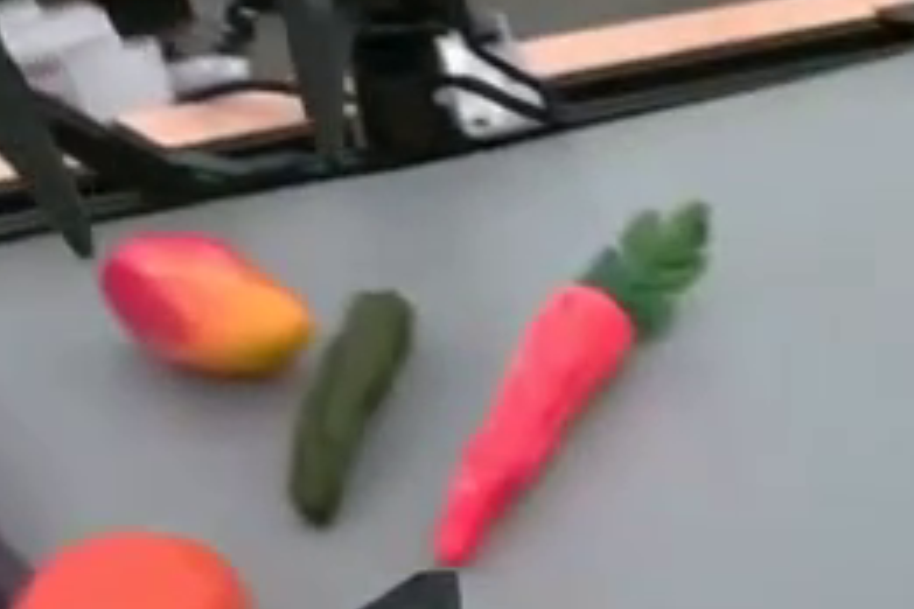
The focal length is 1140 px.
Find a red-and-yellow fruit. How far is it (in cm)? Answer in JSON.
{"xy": [211, 309], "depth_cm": 50.6}
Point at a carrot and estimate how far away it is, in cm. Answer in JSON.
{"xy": [544, 397], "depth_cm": 45.5}
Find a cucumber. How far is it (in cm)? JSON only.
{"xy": [348, 390], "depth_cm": 48.0}
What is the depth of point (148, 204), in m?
0.653
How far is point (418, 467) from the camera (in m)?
0.470
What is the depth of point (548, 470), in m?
0.463
